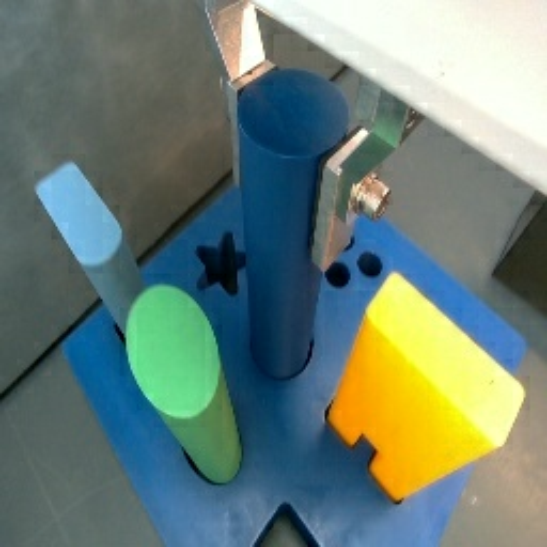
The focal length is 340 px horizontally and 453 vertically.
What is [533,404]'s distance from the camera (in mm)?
258

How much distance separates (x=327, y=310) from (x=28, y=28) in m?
0.277

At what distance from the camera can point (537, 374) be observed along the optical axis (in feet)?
0.880

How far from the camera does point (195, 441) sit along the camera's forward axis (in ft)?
0.425

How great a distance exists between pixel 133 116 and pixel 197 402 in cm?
25.8

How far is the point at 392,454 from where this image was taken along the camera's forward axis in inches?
6.31

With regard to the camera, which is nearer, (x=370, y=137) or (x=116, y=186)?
(x=370, y=137)

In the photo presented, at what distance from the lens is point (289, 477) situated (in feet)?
0.633

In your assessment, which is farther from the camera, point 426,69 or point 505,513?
point 505,513

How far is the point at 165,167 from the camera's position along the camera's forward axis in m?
0.323

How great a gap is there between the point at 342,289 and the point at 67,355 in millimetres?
195

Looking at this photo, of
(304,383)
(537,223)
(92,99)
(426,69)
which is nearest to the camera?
(426,69)

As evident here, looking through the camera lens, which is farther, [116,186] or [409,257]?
[116,186]

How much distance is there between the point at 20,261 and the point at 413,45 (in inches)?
11.69

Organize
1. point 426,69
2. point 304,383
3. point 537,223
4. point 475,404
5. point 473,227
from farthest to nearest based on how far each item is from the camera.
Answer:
1. point 473,227
2. point 537,223
3. point 304,383
4. point 475,404
5. point 426,69

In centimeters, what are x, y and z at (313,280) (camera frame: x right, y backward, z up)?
(2.3, -16.5, -0.2)

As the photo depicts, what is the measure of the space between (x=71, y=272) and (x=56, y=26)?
14.8cm

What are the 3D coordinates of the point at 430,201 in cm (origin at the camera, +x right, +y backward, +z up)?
(17.1, -34.9, 5.8)

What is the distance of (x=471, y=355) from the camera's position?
116 mm

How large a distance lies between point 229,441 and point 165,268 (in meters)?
0.131

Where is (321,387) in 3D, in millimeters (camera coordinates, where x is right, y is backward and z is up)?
(35, -215, -54)

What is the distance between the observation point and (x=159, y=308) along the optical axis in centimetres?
12.4

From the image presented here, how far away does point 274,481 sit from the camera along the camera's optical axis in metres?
0.192
